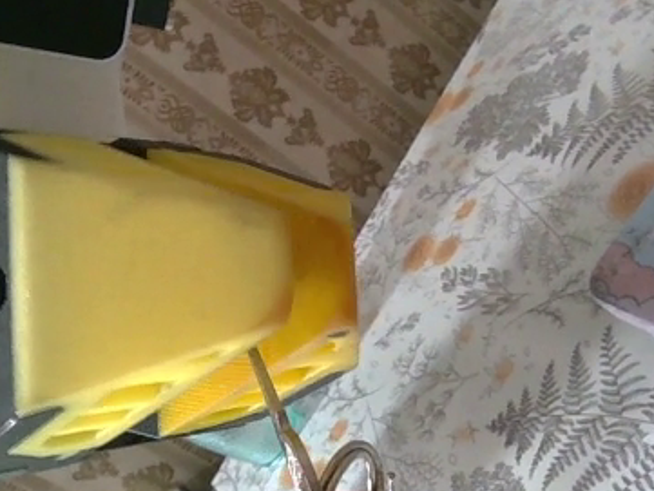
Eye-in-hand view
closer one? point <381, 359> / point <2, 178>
point <2, 178>

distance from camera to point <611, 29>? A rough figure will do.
551 mm

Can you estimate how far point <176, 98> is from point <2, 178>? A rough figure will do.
683 mm

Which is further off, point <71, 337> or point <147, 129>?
point <147, 129>

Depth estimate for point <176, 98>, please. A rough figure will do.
750 mm

